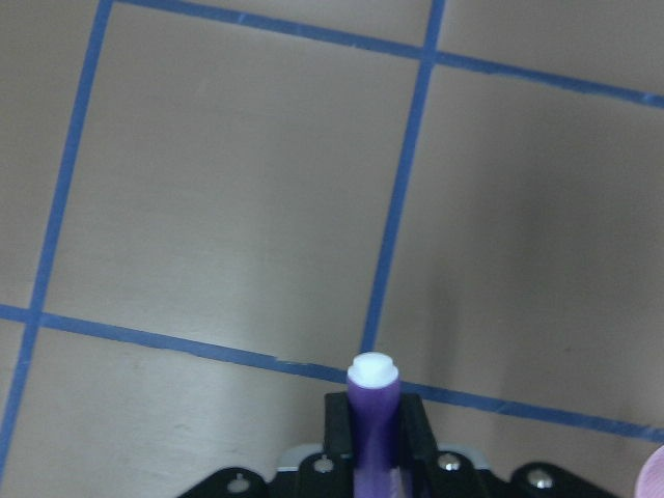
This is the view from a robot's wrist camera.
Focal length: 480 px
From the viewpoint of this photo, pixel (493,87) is 34.1 centimetres away.
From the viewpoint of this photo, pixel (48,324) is 33.8 centimetres away.
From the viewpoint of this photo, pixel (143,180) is 34.0 centimetres away.
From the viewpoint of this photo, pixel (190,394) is 33.9 centimetres away.
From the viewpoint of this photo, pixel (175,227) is 34.0 centimetres away.
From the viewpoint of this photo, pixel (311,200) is 34.0 centimetres away.
